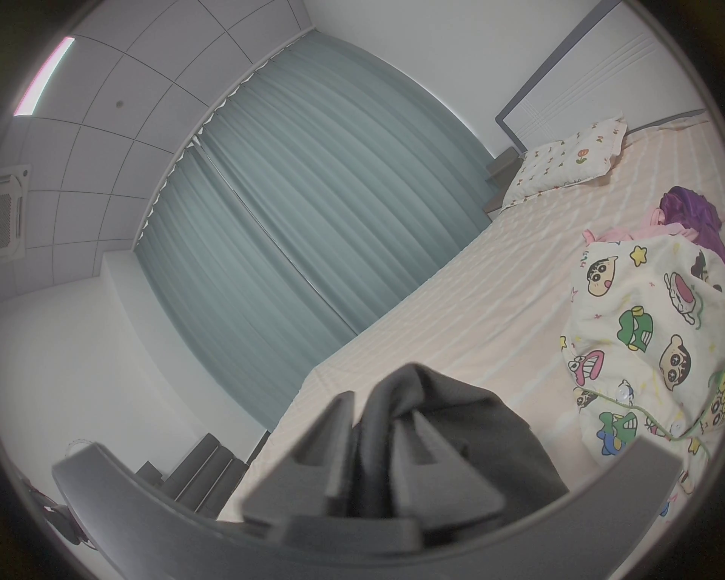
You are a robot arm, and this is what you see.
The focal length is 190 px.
From where this photo was taken, how far away is the point at x=340, y=249? A rough figure will do. Write numbers in words. One hundred thirty-seven centimetres
What's the distance to the point at x=253, y=378 from the camera position? A rough figure will do. Write numbers in words. One hundred sixty-nine centimetres
Find the depth of the point at x=354, y=315. A rough figure will do. Write numbers in words. One hundred forty-five centimetres
What's the z-distance of the point at x=378, y=246 from the camera? A rough figure will do. Write numbers in words. One hundred thirty-four centimetres
From this vantage point, how far off is the point at x=216, y=227? A rough figure will do. Write numbers in words. One hundred forty-two centimetres
